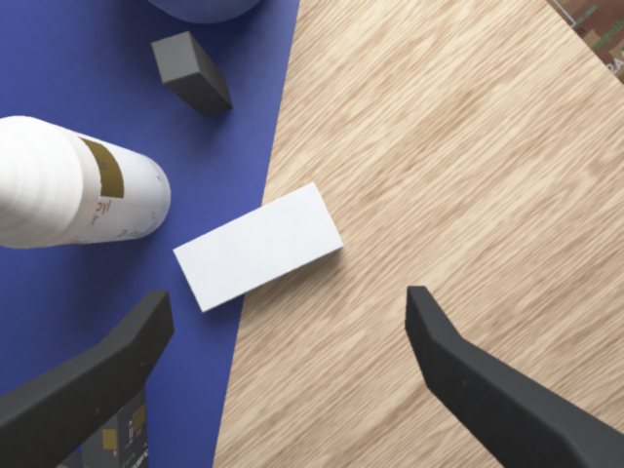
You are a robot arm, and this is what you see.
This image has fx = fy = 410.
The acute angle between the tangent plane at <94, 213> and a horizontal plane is 89 deg.
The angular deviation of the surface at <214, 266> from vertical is 90 deg.
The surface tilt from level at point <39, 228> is 57 deg.
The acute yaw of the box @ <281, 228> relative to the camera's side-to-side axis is 25 deg.
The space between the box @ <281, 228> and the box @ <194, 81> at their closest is 7.9 cm.
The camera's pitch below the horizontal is 86 deg.
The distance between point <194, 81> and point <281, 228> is 10.6 cm.
